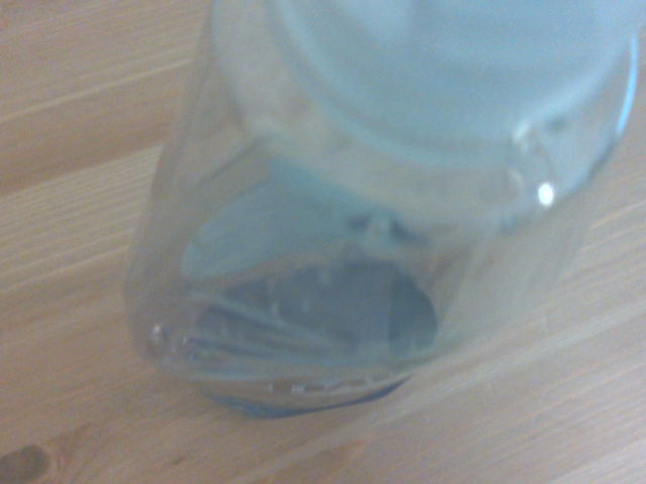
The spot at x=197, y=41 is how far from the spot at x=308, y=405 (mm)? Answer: 185 mm
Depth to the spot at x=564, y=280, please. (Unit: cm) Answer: 29 cm
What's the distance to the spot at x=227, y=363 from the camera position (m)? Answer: 0.26 m
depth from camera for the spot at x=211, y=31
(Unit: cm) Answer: 31 cm
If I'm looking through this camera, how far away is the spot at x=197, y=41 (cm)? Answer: 31 cm
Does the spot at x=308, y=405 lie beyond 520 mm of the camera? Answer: no
